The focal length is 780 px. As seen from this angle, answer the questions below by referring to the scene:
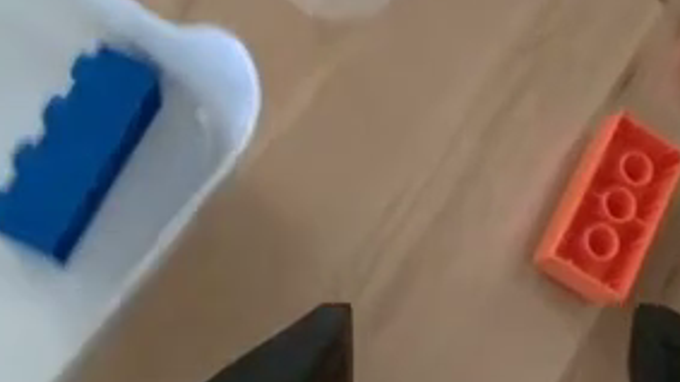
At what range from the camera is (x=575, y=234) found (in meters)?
0.27

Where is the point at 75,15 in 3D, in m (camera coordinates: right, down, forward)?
(-0.084, -0.056, 0.263)

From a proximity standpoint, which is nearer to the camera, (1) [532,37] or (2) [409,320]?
(2) [409,320]

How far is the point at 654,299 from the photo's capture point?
0.29 metres

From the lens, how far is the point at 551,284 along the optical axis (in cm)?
28.4

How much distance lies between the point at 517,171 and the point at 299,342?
21.4 centimetres

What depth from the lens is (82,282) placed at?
26.0cm

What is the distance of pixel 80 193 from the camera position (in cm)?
23.6

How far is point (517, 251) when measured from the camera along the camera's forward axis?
28.5cm

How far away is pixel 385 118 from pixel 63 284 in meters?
0.12

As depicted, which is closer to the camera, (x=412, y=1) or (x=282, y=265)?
(x=282, y=265)

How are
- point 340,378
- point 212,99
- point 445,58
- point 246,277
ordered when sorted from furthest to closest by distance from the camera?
point 445,58, point 246,277, point 212,99, point 340,378

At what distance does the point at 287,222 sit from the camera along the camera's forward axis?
27.6 cm

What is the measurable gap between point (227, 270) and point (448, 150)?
9.1 cm

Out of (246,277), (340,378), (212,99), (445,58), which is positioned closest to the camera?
(340,378)

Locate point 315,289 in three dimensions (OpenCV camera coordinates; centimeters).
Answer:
(-0.8, 3.4, 27.2)

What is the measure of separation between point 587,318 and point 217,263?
0.447 feet

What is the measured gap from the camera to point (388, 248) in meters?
0.28

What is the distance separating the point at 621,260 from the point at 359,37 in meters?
0.13

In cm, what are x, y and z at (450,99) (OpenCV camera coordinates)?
(4.3, -3.5, 29.5)

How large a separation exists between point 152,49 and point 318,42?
0.07 m

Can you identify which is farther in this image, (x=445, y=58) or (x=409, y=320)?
(x=445, y=58)

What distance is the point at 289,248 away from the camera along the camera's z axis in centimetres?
27.4
